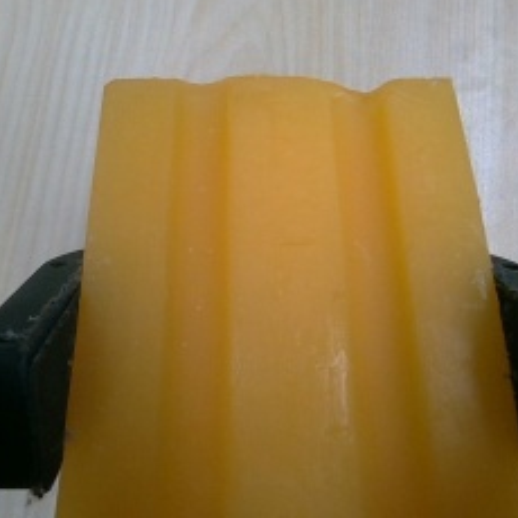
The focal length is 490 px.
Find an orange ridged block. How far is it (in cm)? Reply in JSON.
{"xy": [291, 390], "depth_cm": 7.3}
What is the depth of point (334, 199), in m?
0.081
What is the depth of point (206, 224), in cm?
8.0
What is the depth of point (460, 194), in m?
0.081
